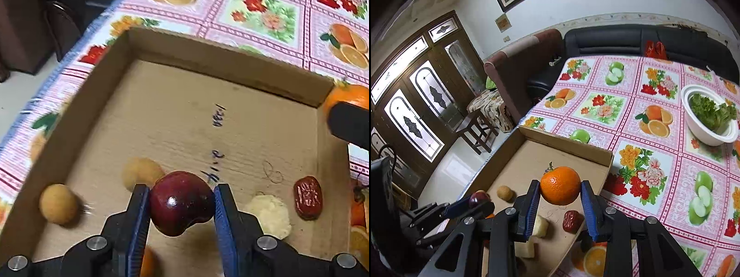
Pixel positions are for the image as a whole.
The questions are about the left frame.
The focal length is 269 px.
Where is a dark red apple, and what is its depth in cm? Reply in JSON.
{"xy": [181, 202], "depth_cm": 10.7}
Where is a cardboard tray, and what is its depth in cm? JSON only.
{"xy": [216, 64], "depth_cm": 24.1}
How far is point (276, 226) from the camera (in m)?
0.144
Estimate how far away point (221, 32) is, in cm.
29.3
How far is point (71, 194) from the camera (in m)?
0.166
